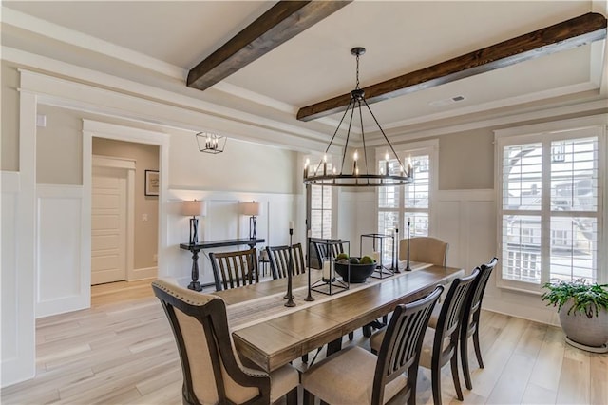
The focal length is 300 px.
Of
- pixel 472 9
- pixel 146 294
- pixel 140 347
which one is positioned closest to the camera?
pixel 472 9

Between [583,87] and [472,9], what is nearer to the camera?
[472,9]

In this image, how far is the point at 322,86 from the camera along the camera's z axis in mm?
3285

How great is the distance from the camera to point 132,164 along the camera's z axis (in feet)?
18.2

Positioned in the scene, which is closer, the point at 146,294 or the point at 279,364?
the point at 279,364

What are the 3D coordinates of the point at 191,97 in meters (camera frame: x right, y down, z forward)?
(-1.19, -1.11, 3.21)

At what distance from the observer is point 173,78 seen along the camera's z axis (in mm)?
2809

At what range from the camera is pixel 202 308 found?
1301 millimetres

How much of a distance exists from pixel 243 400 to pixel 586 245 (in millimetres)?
3922

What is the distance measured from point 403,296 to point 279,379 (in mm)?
1085

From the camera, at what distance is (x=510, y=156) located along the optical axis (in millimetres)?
3896

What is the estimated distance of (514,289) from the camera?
385 cm

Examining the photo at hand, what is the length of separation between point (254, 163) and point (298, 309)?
445cm

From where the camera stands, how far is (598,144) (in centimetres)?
332

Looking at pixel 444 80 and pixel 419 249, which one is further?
pixel 419 249

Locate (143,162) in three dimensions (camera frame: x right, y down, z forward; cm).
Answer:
(-298, -75, 567)

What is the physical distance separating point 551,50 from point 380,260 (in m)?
2.14

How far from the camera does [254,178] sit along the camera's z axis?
608 cm

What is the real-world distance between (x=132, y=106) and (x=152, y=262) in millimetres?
3836

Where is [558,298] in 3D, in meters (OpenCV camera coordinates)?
(2.60, 0.99, 3.12)

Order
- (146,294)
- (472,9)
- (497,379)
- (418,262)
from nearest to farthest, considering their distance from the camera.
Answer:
(472,9) < (497,379) < (418,262) < (146,294)

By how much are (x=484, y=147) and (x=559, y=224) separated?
1.28 m

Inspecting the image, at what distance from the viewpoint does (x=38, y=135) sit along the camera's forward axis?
380 centimetres
